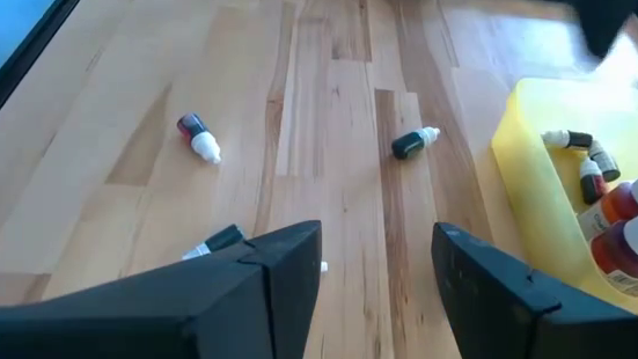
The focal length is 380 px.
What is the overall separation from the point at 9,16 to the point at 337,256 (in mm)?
401

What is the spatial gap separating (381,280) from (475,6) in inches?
16.05

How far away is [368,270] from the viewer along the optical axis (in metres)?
0.268

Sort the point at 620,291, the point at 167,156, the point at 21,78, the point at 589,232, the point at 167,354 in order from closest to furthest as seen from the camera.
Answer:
the point at 167,354, the point at 620,291, the point at 589,232, the point at 167,156, the point at 21,78

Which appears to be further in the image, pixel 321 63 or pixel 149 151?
pixel 321 63

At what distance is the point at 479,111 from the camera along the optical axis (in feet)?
1.210

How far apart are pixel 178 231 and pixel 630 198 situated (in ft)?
0.996

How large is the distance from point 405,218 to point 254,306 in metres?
0.249

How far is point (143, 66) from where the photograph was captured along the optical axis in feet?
1.200

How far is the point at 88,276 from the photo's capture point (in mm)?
254

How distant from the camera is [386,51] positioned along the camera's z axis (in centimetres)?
40.9

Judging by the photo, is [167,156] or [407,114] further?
[407,114]

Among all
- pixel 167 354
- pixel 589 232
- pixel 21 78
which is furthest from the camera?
pixel 21 78

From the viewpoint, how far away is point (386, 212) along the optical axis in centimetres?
29.6

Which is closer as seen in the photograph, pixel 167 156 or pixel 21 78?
pixel 167 156

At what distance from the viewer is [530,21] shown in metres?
0.474

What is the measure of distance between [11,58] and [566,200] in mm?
478

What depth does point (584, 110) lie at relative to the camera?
1.058 feet

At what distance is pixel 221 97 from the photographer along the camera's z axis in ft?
1.152

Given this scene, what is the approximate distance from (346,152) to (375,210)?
61 mm

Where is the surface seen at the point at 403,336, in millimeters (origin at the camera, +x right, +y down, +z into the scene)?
(56, 103, 245)

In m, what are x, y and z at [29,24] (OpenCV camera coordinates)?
(-0.284, -0.152, 0.384)

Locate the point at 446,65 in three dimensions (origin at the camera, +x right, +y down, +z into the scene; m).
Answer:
(0.142, -0.127, 0.406)
